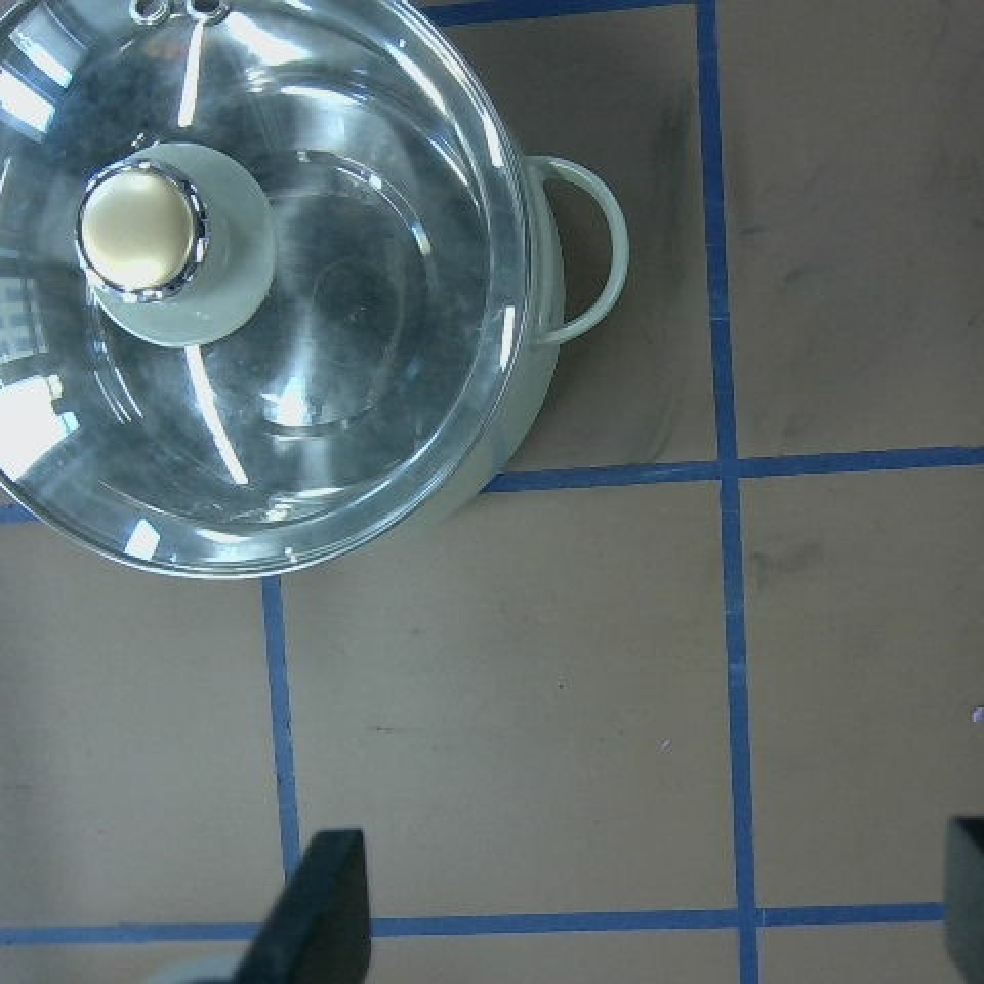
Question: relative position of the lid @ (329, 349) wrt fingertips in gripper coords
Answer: 0.127 m to the left, 0.098 m up and 0.283 m forward

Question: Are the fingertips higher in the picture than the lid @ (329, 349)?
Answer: no

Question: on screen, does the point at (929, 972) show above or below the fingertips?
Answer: below

